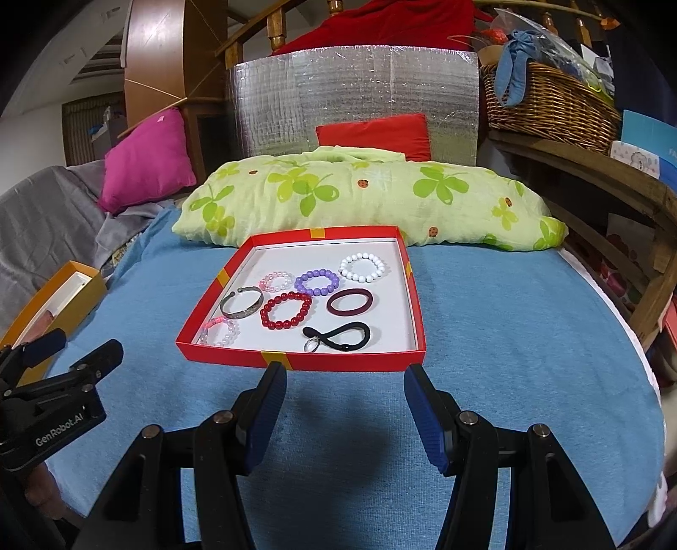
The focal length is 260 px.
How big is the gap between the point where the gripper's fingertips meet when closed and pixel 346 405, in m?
0.103

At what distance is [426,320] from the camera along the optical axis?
29.1 cm

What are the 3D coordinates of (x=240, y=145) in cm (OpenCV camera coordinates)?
(-44.3, -66.2, 92.6)

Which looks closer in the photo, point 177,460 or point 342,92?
point 177,460

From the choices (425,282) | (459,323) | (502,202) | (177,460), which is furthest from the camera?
(502,202)

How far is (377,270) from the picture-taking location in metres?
0.357

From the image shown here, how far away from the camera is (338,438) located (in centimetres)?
19.0

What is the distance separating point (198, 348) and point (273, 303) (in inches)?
4.42

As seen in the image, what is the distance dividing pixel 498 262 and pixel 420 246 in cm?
14.2

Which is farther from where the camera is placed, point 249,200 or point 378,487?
point 249,200

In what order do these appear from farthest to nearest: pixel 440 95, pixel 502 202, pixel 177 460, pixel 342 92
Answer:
pixel 342 92 → pixel 440 95 → pixel 502 202 → pixel 177 460

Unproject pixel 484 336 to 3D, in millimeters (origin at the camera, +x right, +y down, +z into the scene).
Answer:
(162, 44, 265)

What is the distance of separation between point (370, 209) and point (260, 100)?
33.21 inches

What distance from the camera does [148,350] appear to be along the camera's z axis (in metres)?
0.275

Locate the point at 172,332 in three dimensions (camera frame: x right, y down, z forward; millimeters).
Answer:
(-236, 48, 302)

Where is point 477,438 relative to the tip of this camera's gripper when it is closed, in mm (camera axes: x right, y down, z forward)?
(40, 7, -66)

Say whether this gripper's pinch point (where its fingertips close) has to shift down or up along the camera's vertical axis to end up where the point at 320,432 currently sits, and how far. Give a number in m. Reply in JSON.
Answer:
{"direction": "down", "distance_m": 0.075}

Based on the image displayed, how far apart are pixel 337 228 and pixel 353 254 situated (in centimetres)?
6.3

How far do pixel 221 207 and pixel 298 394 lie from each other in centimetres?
39.6

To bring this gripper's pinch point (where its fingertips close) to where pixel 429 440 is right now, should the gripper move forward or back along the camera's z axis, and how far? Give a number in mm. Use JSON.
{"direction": "back", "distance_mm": 52}

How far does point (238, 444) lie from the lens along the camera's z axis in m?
0.067

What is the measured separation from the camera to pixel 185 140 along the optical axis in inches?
26.75

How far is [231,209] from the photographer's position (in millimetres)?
443

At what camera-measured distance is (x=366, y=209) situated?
423 millimetres

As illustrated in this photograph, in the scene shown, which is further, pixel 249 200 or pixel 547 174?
pixel 547 174

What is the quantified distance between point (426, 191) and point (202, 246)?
48.7 cm

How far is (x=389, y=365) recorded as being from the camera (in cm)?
23.4
